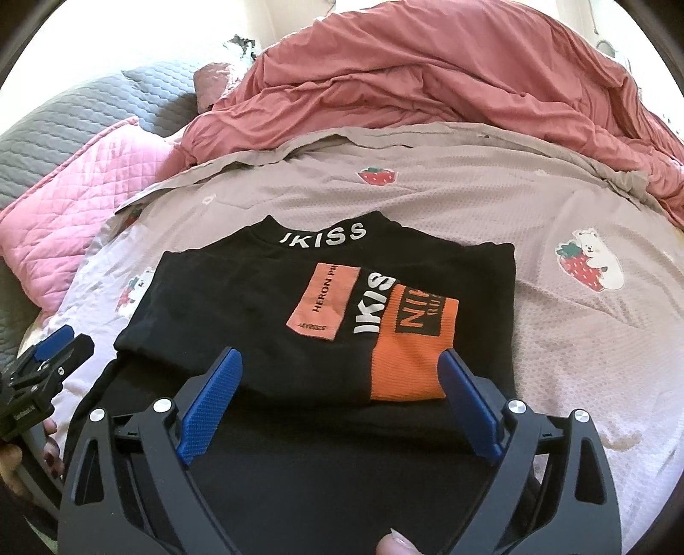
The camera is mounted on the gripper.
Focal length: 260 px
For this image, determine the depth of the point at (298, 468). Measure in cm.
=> About 12.4 centimetres
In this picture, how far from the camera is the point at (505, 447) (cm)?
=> About 5.3 centimetres
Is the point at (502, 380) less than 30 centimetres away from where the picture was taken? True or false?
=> True
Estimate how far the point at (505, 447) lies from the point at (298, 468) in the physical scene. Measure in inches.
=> About 4.7 inches
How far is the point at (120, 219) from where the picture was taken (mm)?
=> About 453 millimetres
